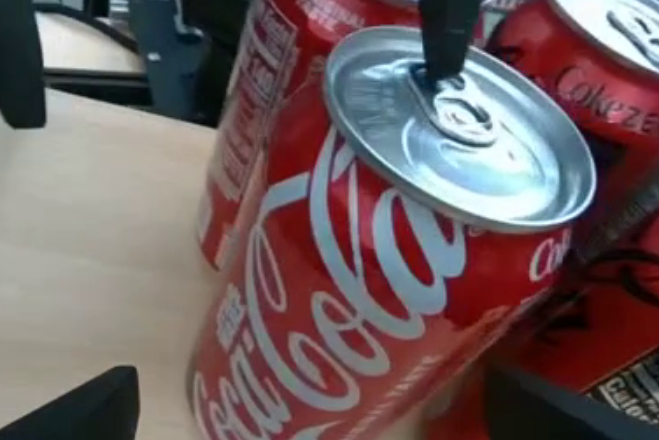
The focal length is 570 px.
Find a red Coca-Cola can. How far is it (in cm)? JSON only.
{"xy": [421, 190], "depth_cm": 8.9}
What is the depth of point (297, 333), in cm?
11.9
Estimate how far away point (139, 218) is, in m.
0.23
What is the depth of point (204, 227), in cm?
21.7
